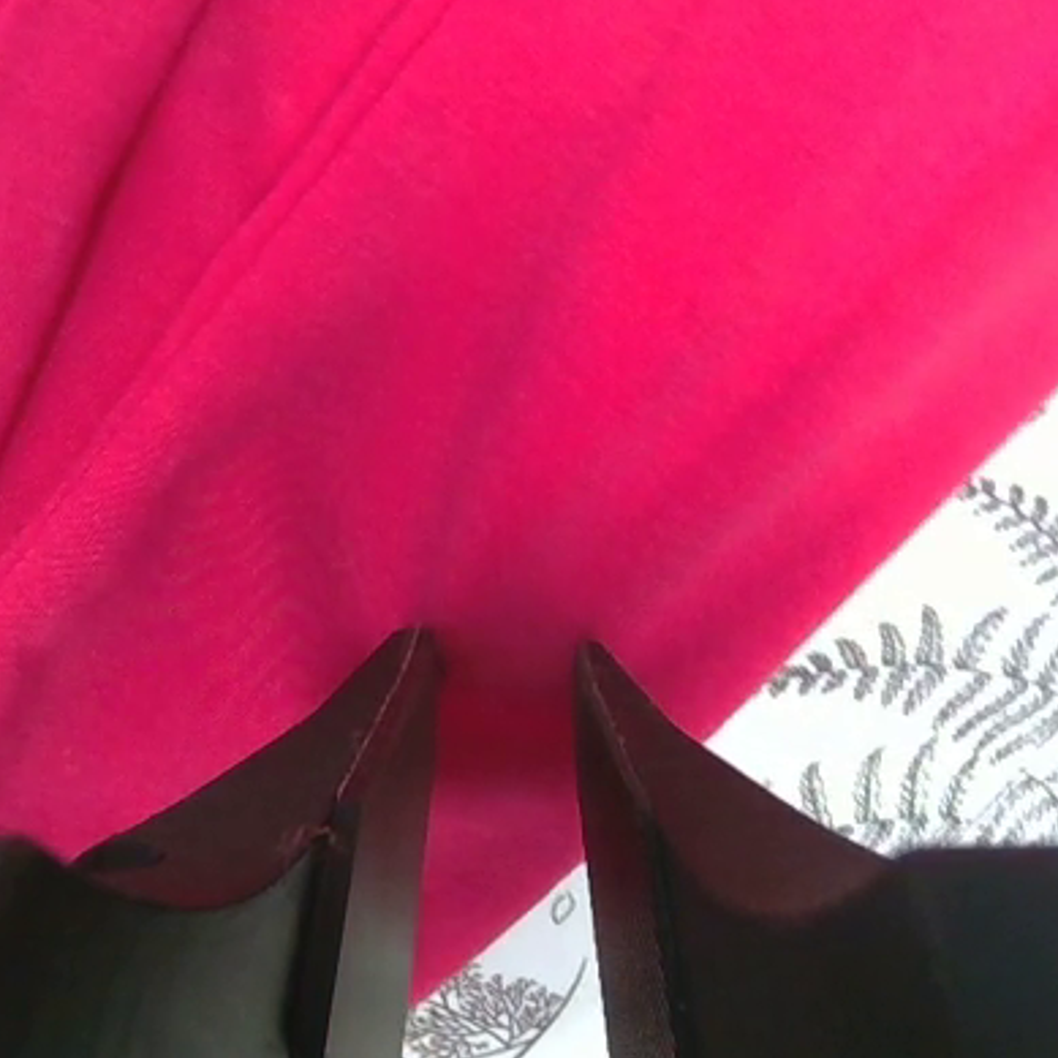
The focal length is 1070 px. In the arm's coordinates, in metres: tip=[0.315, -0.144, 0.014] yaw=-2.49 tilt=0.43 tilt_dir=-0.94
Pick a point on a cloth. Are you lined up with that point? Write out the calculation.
Cloth: at (205, 276)
Where the gripper would land: (496, 658)
Error right in the image ≈ -0.034 m
Error up in the image ≈ 0.054 m
Image right, in the arm's axes = (cos(yaw), sin(yaw)) = (cos(-2.49), sin(-2.49)) = (-0.795, -0.606)
Image up, in the arm's axes = (-sin(yaw), cos(yaw)) = (0.606, -0.795)
Move = error right × image right + error up × image up = -0.034 × (-0.795, -0.606) + 0.054 × (0.606, -0.795) = (0.060, -0.022) m
Goal = tip + move = (0.315, -0.144) + (0.060, -0.022) = (0.375, -0.166) m
Distance to move = √(0.060² + (-0.022)²) = 0.064 m
Lined up (within 0.02 m)? 0.064 ≥ 0.02, so no
